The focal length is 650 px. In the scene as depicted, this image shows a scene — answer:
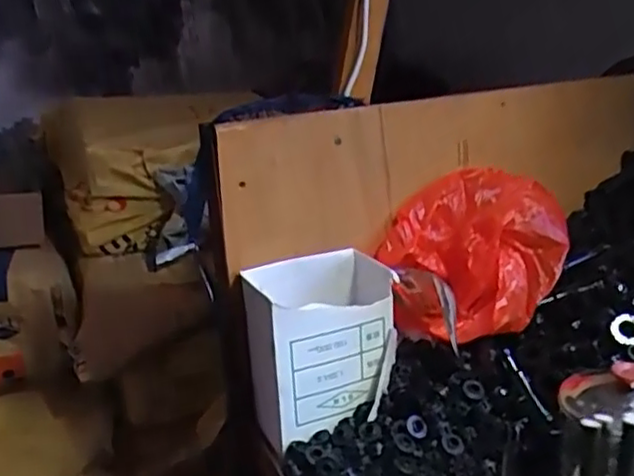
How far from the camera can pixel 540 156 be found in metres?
0.739

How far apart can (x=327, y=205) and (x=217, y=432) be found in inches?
22.91

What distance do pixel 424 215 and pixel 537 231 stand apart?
4.19 inches

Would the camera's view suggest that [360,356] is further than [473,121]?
No

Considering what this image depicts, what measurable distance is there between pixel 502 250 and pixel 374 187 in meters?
0.137

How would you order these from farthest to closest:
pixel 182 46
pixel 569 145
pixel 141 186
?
1. pixel 182 46
2. pixel 141 186
3. pixel 569 145

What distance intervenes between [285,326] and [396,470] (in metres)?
0.143

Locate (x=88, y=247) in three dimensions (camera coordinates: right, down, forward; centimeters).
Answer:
(-36.6, 1.5, 104.2)

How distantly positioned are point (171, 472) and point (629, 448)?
3.638 feet

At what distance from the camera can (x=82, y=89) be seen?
5.279 ft

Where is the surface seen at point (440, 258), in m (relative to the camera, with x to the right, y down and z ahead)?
(0.121, 0.020, 0.639)

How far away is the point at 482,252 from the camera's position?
61.7 cm

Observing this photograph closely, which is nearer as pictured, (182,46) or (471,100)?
(471,100)

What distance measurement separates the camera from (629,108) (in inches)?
29.75

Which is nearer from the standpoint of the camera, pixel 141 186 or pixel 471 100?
pixel 471 100

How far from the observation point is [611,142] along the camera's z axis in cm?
76.1

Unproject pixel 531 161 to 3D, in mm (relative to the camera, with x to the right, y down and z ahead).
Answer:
(243, -87, 739)

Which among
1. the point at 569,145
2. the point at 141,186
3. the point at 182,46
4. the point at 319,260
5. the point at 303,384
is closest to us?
the point at 303,384

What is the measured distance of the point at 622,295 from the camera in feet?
1.893

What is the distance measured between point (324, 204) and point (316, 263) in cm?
5.7

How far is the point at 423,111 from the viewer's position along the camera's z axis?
0.643 meters

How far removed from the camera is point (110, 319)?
3.322 feet

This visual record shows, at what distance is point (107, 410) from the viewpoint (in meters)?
1.009
